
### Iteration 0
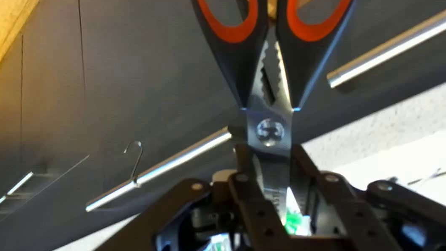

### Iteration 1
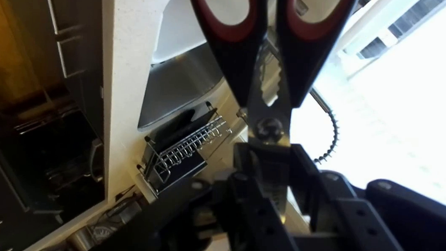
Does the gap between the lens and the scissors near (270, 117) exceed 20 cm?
no
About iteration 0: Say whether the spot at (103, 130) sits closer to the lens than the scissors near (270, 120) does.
no
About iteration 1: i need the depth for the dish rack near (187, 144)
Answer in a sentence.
The range from the camera to the dish rack near (187, 144) is 124.8 cm.
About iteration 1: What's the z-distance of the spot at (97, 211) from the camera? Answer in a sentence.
The distance from the camera to the spot at (97, 211) comes out to 183.9 cm.
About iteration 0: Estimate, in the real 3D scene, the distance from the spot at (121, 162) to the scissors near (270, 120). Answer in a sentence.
The distance of the spot at (121, 162) from the scissors near (270, 120) is about 46.9 cm.
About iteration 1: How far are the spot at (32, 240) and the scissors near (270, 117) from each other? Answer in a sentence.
Measured point to point, the spot at (32, 240) and the scissors near (270, 117) are 193.1 cm apart.
